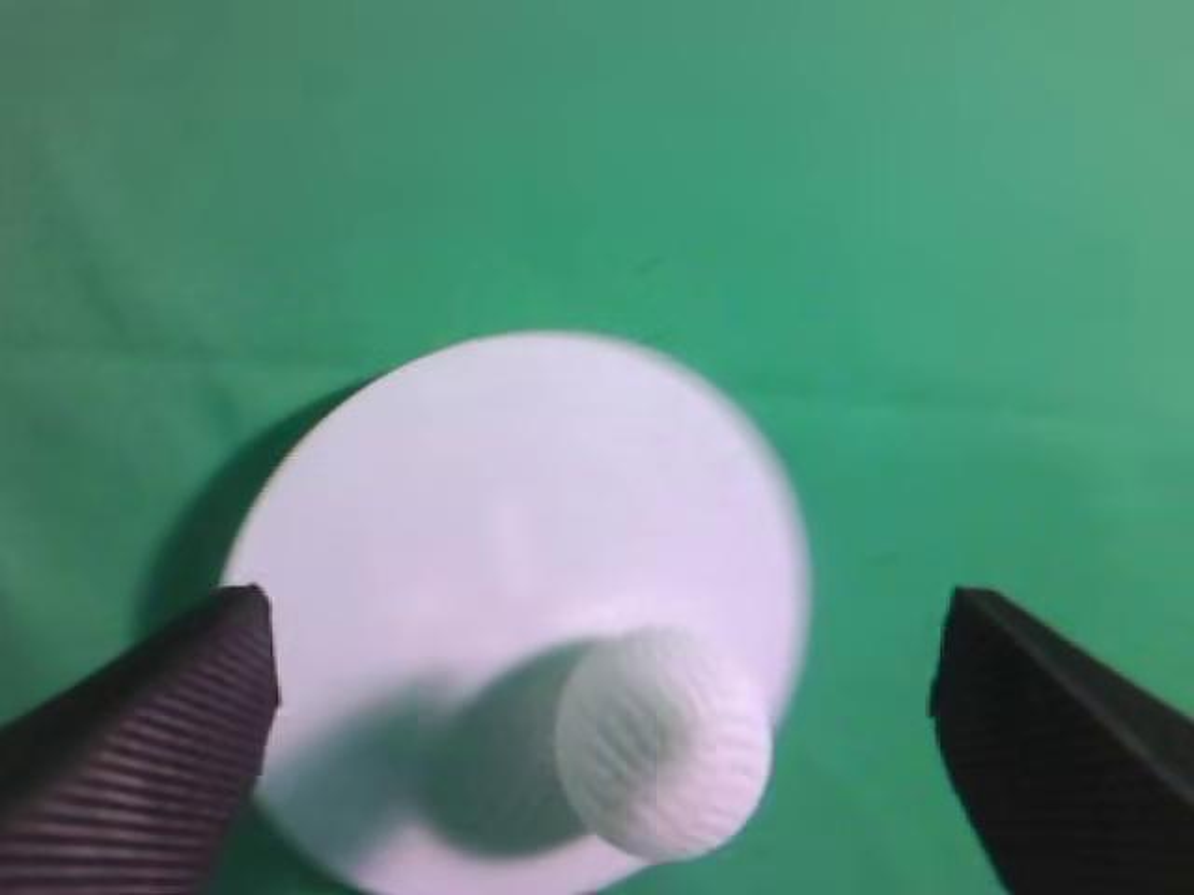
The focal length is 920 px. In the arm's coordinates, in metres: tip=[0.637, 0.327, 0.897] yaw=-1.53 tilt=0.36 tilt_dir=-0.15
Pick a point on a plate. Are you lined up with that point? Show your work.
Plate: pixel (506, 562)
Going straight down, the gripper lands at: (585, 559)
Offset right in the picture: about -0.016 m
Offset up in the picture: about 0.000 m
Picture right, in the arm's axes = (cos(yaw), sin(yaw)) = (cos(-1.53), sin(-1.53)) = (0.041, -0.999)
Picture up, in the arm's axes = (-sin(yaw), cos(yaw)) = (0.999, 0.041)
Move = offset right * picture right + offset up * picture up = -0.016 * (0.041, -0.999) + 0.000 * (0.999, 0.041) = (-0.001, 0.016) m
Target = tip + move = (0.637, 0.327) + (-0.001, 0.016) = (0.636, 0.343) m
Distance to move = sqrt((-0.001)^2 + 0.016^2) = 0.016 m
Lined up (within 0.02 m)? 0.016 < 0.02, so yes
